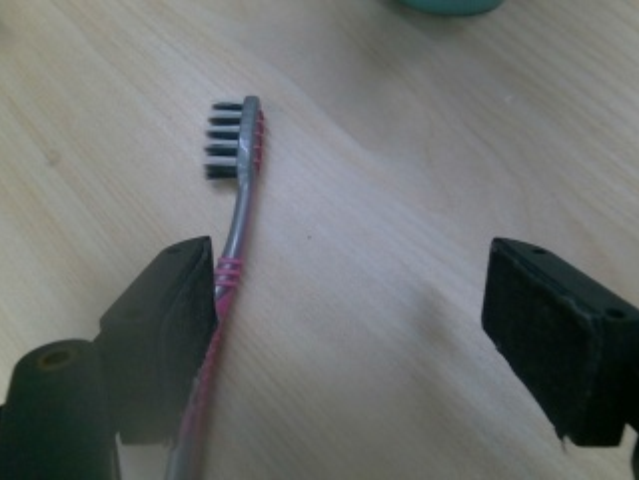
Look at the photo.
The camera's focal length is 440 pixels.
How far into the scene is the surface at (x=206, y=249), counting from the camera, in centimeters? 9.2
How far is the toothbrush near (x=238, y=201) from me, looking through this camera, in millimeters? 141
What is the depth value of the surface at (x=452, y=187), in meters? 0.145
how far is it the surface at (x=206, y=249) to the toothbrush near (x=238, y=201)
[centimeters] 5.2
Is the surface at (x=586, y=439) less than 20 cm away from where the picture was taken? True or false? true
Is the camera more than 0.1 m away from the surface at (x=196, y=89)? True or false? true
